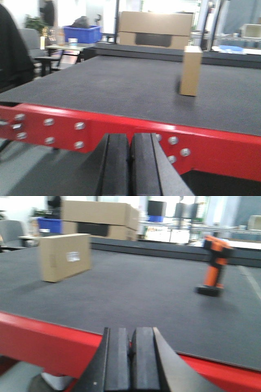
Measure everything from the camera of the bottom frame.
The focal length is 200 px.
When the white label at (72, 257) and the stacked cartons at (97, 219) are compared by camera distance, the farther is the stacked cartons.
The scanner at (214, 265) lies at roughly 64.7 centimeters from the camera.
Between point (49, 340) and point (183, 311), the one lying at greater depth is point (183, 311).
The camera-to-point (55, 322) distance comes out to 45.6 centimeters.
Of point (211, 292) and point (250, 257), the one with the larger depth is point (250, 257).
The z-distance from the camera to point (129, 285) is 73.6 centimeters.
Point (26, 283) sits 67.4 centimeters from the camera.
